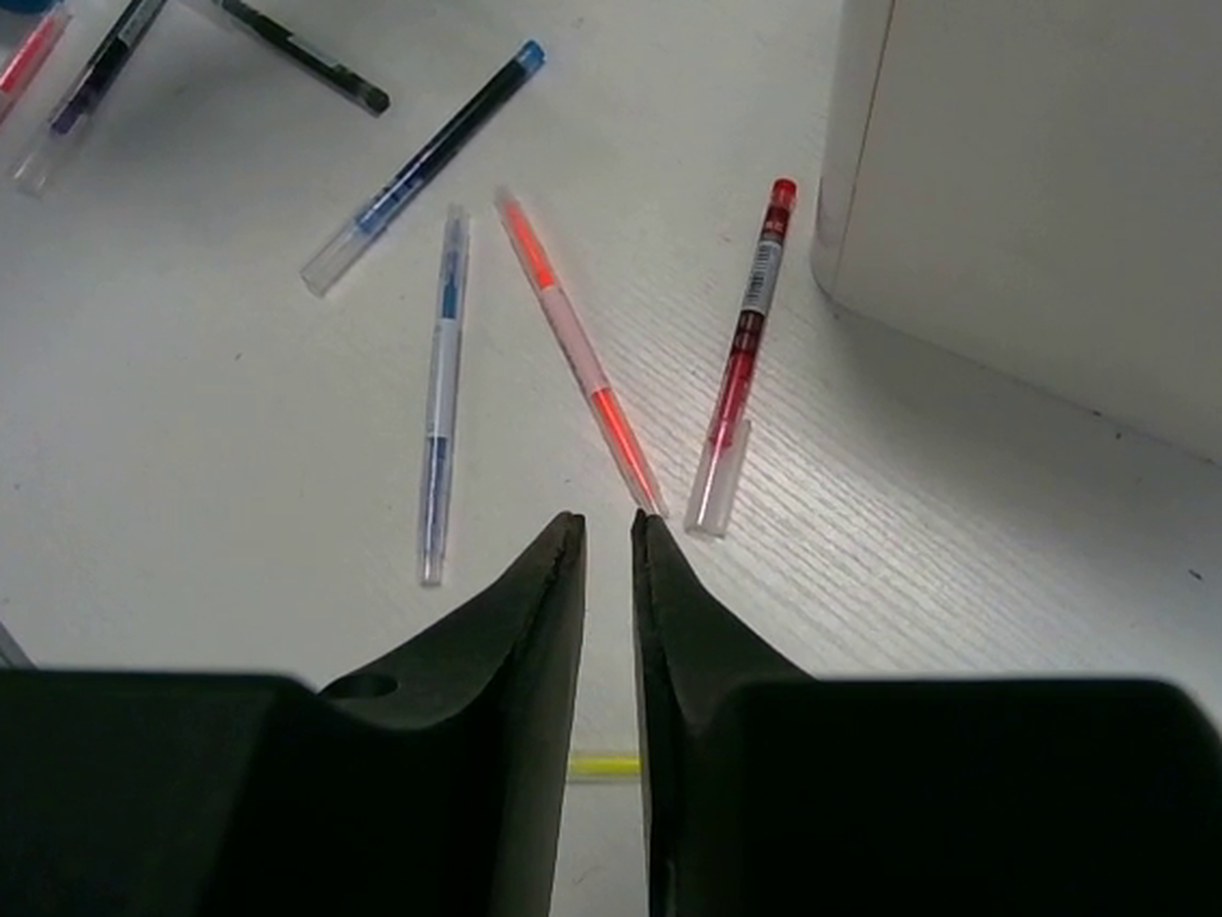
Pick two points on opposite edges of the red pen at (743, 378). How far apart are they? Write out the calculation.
Physical size ≈ 14.2 cm
Opposite edges: (703, 533), (795, 183)
Size in the image = √((795 − 703)² + (533 − 183)²) = 362 px
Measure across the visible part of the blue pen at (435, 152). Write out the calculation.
Physical size ≈ 14.3 cm
Opposite edges: (308, 287), (538, 45)
Size in the image = √((538 − 308)² + (287 − 45)²) = 334 px
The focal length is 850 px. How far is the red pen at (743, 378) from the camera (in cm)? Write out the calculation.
Distance = focal length × physical size ÷ size in the image = 850 × 14.2 ÷ 362 = 33.3 cm
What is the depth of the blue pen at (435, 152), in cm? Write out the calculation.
Distance = focal length × physical size ÷ size in the image = 850 × 14.3 ÷ 334 = 36.4 cm
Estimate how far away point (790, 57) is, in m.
0.35
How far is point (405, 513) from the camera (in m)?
0.32
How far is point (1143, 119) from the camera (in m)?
0.18
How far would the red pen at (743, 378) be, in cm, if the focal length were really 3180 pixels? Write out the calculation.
Distance = focal length × physical size ÷ size in the image = 3180 × 14.2 ÷ 362 = 124.7 cm
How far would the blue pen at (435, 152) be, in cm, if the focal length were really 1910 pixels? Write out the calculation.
Distance = focal length × physical size ÷ size in the image = 1910 × 14.3 ÷ 334 = 81.8 cm
